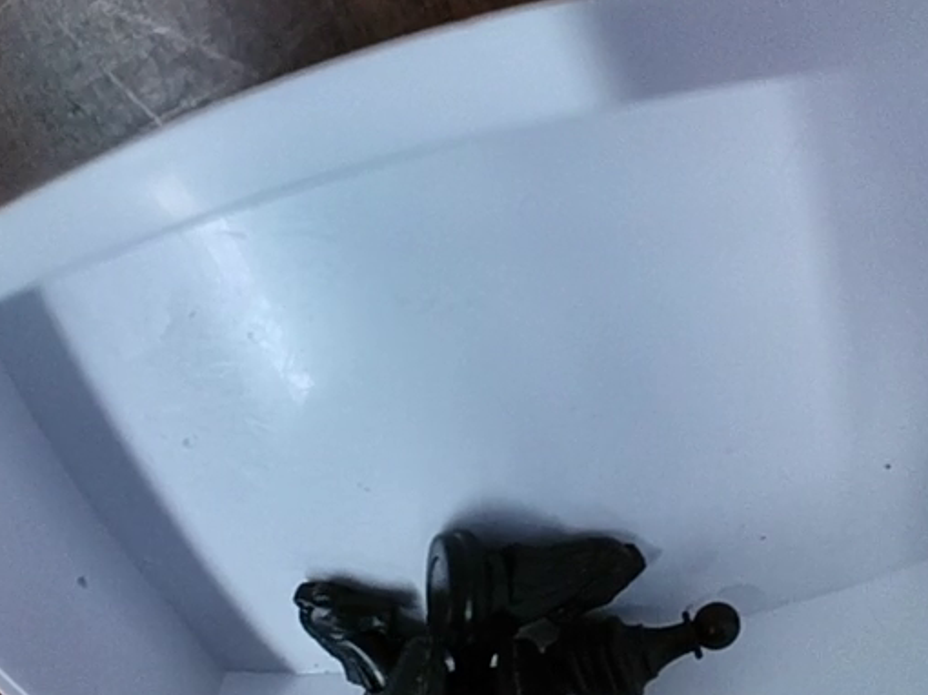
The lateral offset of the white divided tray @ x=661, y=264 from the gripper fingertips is 0.021 meters to the right.
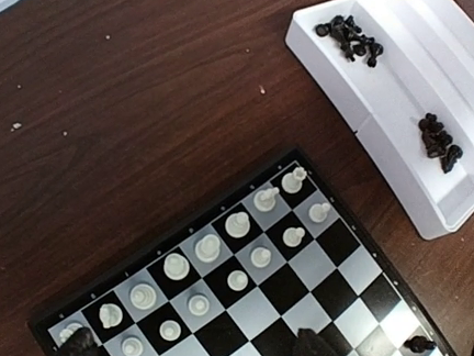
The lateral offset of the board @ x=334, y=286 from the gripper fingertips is 0.115 meters to the right.
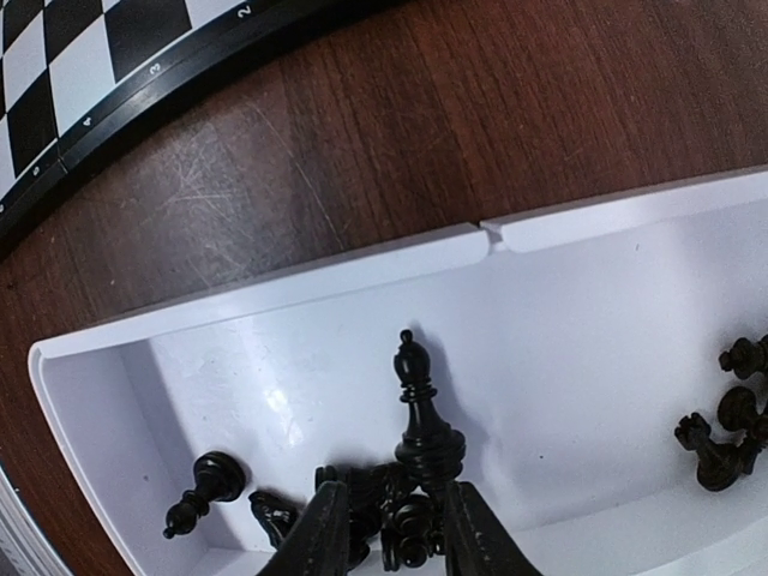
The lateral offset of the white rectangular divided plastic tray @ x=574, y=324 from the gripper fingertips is 0.049 meters to the right.
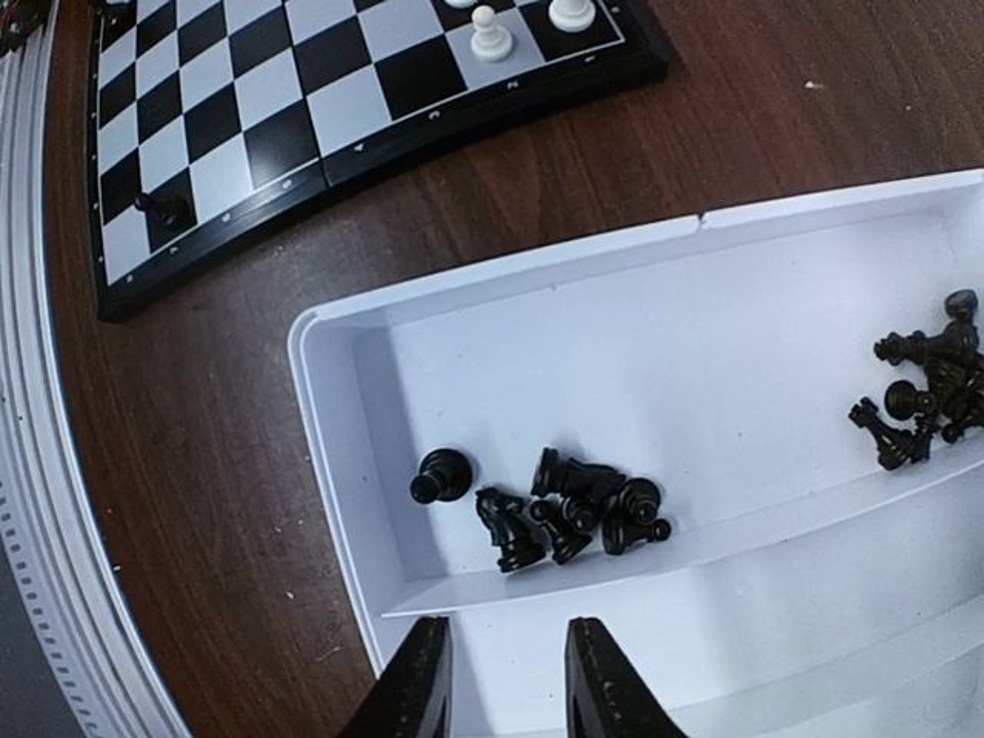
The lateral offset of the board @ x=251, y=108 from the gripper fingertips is 0.111 meters to the left.
